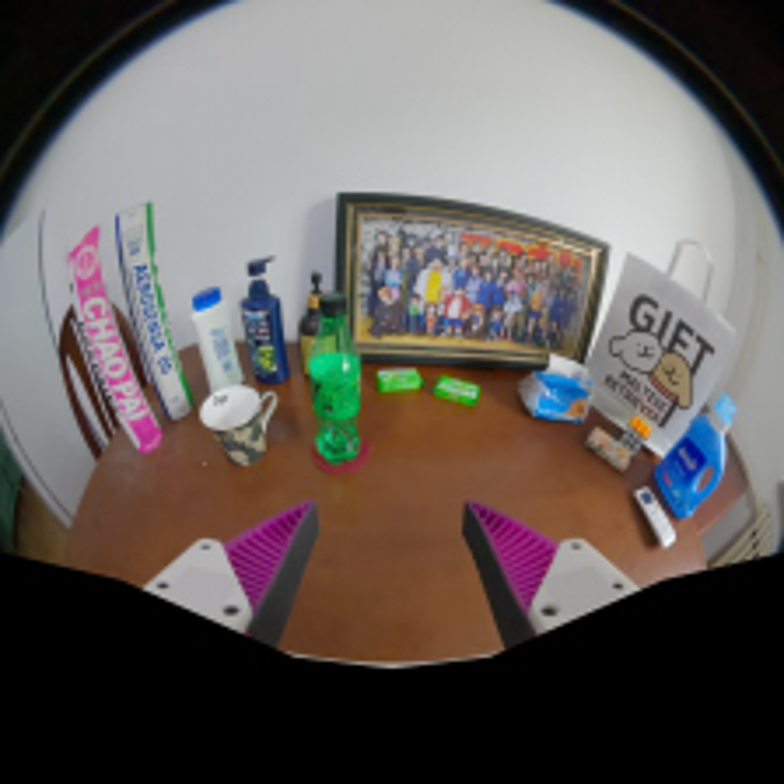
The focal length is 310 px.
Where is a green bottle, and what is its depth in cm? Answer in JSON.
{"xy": [334, 362], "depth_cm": 33.3}
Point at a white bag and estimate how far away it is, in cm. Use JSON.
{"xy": [645, 320], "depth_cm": 44.1}
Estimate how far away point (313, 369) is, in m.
0.342
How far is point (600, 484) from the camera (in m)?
0.429
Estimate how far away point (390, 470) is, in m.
0.447
